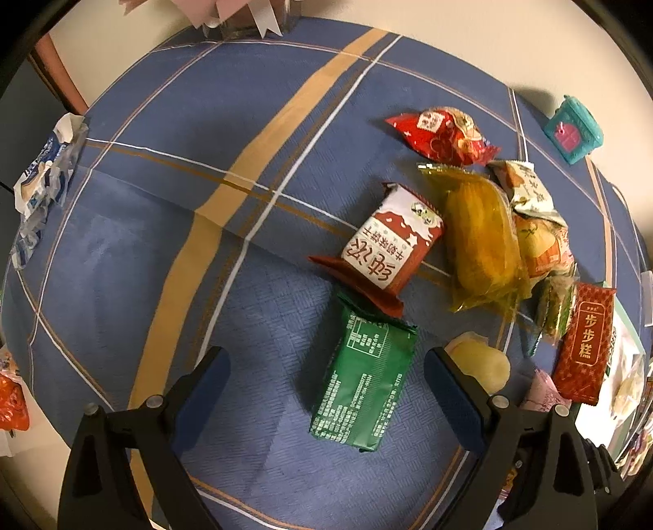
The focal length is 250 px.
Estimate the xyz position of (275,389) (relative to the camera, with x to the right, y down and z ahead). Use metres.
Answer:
(-0.030, 0.065, 0.138)

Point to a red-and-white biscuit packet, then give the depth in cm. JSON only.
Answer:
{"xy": [391, 249], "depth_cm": 13.6}

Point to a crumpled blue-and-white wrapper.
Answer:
(45, 171)

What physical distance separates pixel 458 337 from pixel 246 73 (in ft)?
1.065

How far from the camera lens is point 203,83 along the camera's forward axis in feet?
0.636

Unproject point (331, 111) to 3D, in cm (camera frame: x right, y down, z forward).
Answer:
(0.5, -14.7, 18.4)

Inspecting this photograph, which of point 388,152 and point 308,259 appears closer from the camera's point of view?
point 308,259

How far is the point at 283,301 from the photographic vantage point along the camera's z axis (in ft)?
0.490

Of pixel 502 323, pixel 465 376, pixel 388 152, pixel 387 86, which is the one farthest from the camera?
pixel 387 86

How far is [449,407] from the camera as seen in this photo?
80mm

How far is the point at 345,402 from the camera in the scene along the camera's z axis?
11.5 cm

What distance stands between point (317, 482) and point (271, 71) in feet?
1.214

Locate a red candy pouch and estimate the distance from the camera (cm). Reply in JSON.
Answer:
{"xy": [445, 136], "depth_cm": 15.0}

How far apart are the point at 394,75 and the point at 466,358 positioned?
28.4 cm

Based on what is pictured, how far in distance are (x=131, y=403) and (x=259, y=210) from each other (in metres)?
0.173

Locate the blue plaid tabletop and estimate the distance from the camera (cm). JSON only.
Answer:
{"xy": [171, 196], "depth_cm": 16.1}

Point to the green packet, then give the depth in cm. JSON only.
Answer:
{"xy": [363, 387], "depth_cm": 11.8}

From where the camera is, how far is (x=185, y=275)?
5.88 inches

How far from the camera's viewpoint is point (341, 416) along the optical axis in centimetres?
11.4

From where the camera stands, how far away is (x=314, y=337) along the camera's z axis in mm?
146

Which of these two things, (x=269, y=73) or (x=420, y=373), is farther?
(x=269, y=73)

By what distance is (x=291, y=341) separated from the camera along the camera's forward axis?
145 millimetres

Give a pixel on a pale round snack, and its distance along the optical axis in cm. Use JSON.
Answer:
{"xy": [486, 360], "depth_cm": 11.5}
